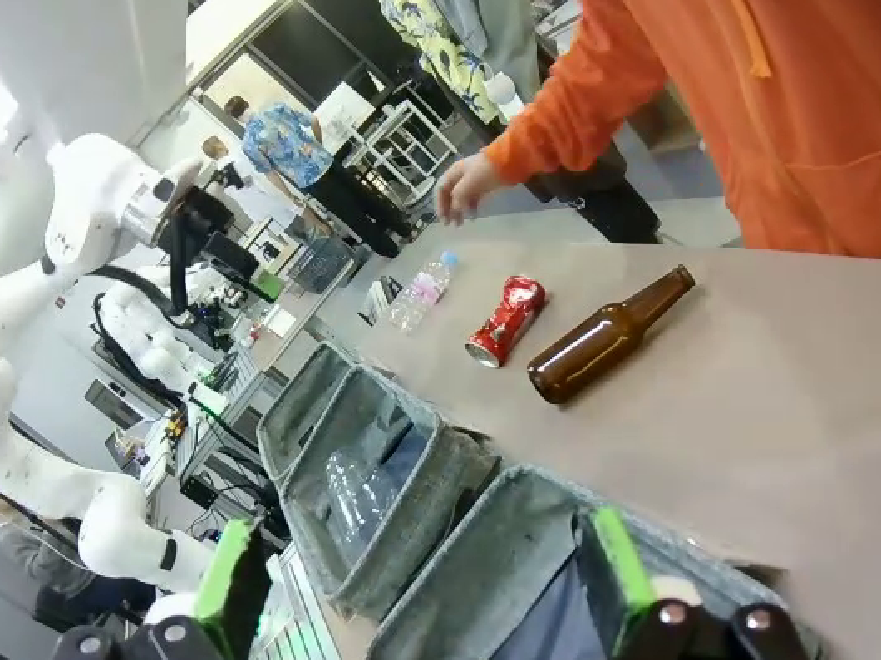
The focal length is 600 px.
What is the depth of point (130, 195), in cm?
65.9
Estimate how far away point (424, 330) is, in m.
1.02
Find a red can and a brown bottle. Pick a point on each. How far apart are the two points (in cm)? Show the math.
Red can: pixel (489, 346), depth ≈ 74.3 cm
Brown bottle: pixel (561, 371), depth ≈ 58.6 cm
Gap in the image plane ≈ 5.9 cm
Depth gap = 74.3 − 58.6 = 15.7 cm
Total distance = √(gap in the image plane² + depth gap²) = √(5.9² + 15.7²) = 16.8 cm
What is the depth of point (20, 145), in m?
2.99
